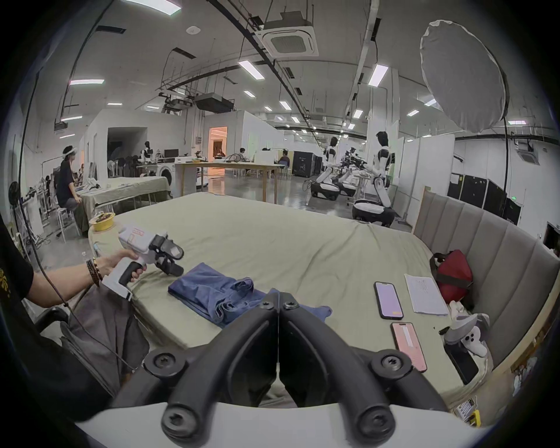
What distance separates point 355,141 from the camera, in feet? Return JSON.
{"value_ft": 22.8}
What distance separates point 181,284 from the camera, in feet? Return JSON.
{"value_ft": 1.2}
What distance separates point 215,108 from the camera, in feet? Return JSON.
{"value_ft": 18.9}
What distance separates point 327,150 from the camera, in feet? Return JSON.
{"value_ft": 11.6}
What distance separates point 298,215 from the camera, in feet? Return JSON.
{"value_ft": 3.7}
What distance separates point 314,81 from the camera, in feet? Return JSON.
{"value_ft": 18.7}
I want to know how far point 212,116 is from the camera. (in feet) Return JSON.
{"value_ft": 21.3}
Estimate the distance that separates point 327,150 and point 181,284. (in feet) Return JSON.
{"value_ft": 12.9}
